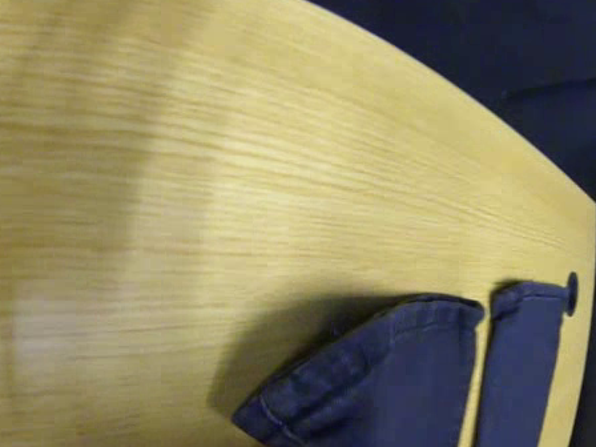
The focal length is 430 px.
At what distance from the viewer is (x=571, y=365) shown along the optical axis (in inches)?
16.84

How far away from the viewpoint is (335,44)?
189mm

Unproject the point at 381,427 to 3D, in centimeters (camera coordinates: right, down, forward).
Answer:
(3.6, 10.4, 16.9)

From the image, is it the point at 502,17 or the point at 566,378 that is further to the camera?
the point at 502,17

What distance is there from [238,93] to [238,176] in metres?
0.04

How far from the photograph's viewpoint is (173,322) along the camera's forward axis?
0.13m

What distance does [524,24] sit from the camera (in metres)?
0.50

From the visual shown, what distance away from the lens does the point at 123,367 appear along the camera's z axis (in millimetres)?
119

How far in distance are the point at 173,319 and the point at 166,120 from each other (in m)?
0.07

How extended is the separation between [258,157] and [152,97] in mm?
48

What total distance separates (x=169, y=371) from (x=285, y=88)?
12.9 cm

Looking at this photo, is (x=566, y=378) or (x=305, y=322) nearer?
(x=305, y=322)

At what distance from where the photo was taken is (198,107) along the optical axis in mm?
145

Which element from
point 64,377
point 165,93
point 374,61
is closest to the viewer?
point 64,377

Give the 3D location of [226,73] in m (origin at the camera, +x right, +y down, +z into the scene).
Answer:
(-0.028, -0.065, 0.152)

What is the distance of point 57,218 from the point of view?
0.369 feet

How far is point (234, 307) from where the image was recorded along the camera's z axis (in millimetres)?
148

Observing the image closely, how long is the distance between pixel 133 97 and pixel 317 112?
8.0cm

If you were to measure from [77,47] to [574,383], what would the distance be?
625 millimetres

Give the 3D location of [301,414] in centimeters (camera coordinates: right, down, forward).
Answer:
(-0.1, 8.0, 14.3)

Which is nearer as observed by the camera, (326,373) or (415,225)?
(326,373)

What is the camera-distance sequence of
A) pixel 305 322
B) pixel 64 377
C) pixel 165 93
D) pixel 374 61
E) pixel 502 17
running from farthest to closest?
pixel 502 17, pixel 374 61, pixel 305 322, pixel 165 93, pixel 64 377

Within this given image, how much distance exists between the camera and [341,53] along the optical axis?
0.626 ft
